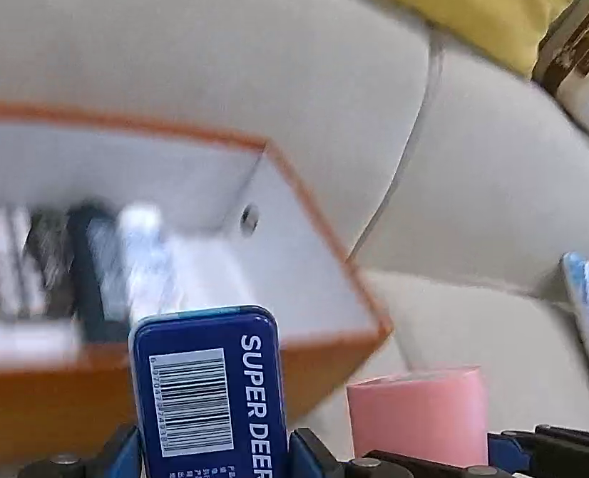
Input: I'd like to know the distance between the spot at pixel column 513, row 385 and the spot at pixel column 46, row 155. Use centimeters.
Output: 59.1 centimeters
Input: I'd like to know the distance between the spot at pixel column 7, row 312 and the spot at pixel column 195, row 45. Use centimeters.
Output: 27.3 centimeters
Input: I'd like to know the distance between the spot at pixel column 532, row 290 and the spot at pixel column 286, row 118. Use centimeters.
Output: 56.3 centimeters
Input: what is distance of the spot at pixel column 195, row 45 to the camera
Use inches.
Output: 17.6 inches
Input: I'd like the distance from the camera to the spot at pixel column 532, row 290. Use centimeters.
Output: 84.9 centimeters
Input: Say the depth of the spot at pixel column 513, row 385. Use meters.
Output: 0.631 meters
